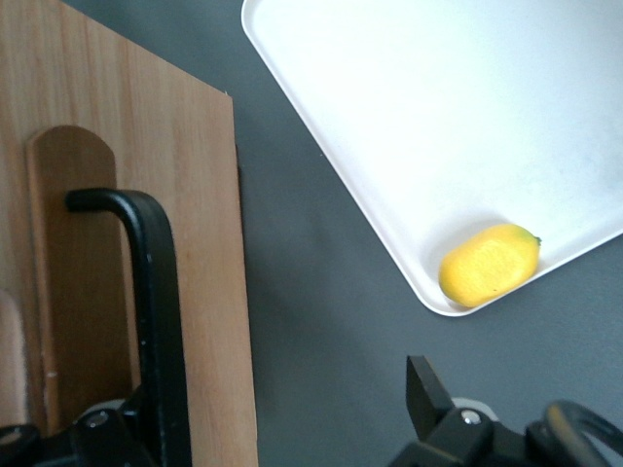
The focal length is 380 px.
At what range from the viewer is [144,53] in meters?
0.186

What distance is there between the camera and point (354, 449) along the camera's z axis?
38.6 cm

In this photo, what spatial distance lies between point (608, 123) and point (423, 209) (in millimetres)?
156

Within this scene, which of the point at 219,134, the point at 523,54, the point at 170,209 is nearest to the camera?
the point at 170,209

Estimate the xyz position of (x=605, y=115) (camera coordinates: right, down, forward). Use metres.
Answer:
(0.229, -0.094, 0.293)

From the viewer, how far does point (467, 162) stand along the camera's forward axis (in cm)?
33.0

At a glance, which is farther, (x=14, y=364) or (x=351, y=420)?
(x=351, y=420)

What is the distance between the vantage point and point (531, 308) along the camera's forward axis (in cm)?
32.2

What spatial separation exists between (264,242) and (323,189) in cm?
8.9

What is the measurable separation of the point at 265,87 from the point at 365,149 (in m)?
0.131

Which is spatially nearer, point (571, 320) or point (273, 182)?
point (571, 320)

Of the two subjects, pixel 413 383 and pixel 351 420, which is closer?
pixel 413 383

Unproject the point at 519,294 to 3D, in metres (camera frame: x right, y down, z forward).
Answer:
(0.177, 0.053, 0.325)

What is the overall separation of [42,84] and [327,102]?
0.272 meters

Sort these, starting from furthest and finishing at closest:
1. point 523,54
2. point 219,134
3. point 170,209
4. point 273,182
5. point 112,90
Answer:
point 273,182 → point 523,54 → point 219,134 → point 170,209 → point 112,90

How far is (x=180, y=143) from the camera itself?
203mm

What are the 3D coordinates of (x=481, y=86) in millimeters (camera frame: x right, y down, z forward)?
(143, -128, 322)

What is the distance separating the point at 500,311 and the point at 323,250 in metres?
0.173

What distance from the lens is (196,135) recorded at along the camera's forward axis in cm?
21.8

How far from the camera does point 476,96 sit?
32.4cm

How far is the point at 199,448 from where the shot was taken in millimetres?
178

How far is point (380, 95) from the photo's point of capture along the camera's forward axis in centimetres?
35.2

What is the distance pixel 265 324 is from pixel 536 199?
29.3 cm
